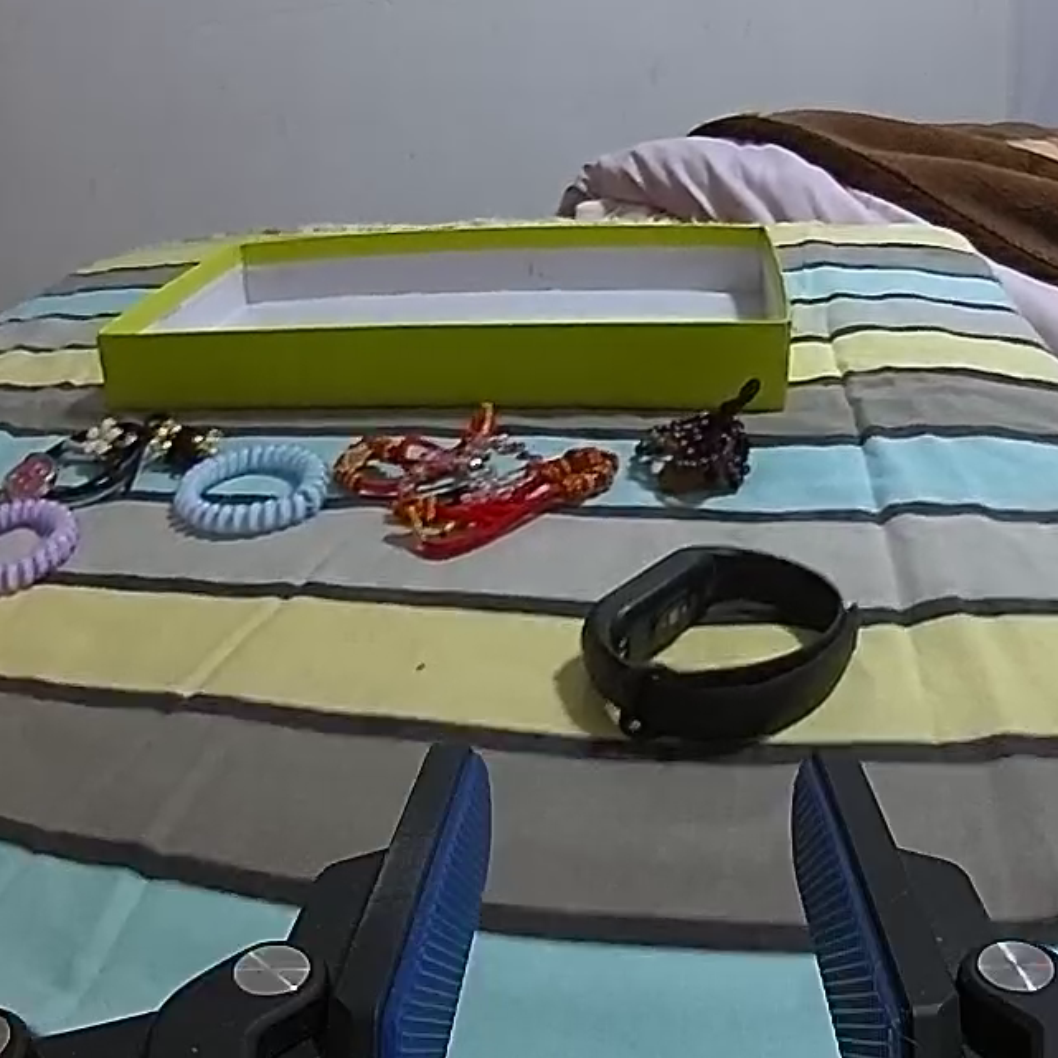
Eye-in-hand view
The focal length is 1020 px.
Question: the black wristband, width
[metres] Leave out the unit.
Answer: 0.062

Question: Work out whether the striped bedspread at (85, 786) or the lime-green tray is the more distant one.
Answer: lime-green tray

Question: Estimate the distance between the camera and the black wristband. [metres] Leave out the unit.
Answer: 0.214

